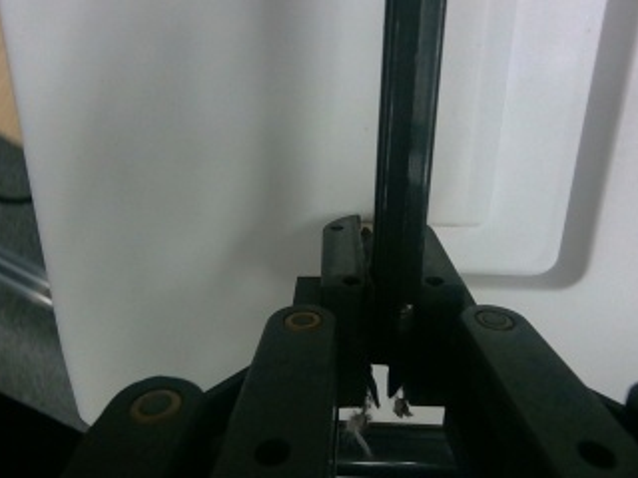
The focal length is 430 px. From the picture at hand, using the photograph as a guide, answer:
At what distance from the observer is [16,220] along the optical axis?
0.999 meters

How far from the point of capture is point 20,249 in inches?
40.18

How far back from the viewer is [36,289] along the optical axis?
3.438ft

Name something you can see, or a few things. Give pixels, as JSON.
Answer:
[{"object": "handle", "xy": [407, 150]}]

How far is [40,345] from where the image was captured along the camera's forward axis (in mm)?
1101

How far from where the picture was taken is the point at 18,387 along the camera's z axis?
3.765 ft
